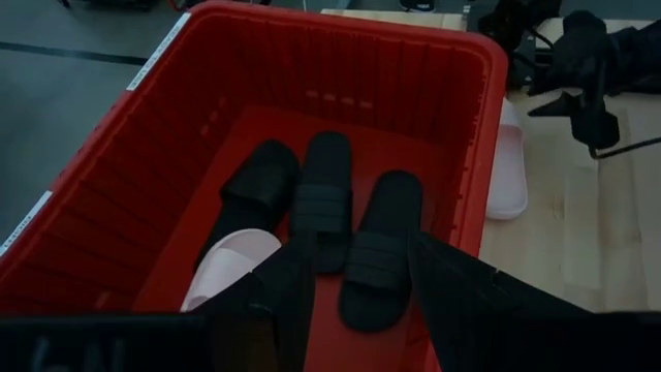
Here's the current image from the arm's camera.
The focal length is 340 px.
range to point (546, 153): 53.0 cm
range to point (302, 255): 8.4 cm
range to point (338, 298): 45.6 cm
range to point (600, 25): 40.1 cm
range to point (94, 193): 38.5 cm
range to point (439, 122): 51.7 cm
